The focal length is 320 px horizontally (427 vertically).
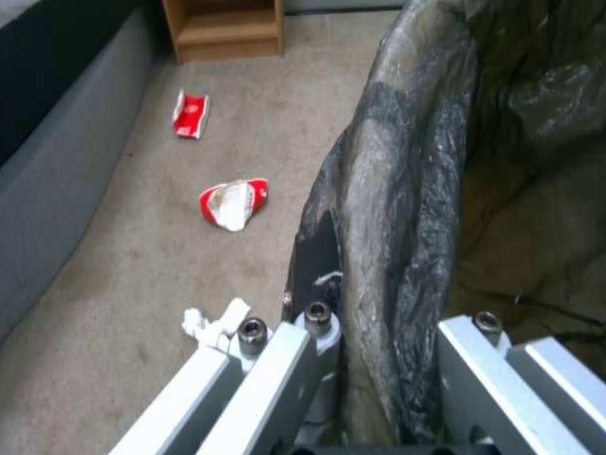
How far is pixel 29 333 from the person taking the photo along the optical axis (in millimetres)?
601

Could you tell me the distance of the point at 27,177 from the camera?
58.9 cm

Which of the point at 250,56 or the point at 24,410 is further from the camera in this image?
the point at 250,56

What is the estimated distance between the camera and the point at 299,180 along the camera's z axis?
806 millimetres

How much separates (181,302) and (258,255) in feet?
0.549

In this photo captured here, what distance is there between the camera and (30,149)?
0.601m

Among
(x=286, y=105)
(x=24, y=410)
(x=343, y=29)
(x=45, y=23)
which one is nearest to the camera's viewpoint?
(x=24, y=410)

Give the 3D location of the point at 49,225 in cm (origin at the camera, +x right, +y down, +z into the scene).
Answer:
(-51.5, -0.3, 64.5)

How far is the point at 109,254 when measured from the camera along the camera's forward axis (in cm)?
70.2

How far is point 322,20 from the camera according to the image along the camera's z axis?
1319 millimetres

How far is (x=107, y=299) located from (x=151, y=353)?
15.0 centimetres

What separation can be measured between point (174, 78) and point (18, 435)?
885 mm

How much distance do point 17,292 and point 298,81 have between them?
2.746 feet

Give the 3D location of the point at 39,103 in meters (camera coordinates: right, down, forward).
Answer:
(-0.509, -0.179, 0.616)

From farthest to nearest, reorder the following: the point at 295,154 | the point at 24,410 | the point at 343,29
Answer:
the point at 343,29 > the point at 295,154 > the point at 24,410

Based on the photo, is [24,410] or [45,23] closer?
[24,410]

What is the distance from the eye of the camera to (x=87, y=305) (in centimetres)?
63.0

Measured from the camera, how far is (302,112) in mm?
971

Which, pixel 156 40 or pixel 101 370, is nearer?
pixel 101 370

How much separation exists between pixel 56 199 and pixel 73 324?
0.663 feet

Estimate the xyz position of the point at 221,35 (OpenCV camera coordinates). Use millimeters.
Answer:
(-291, -512, 1143)

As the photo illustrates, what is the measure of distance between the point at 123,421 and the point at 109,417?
0.024 metres

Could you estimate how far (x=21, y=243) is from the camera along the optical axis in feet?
1.939
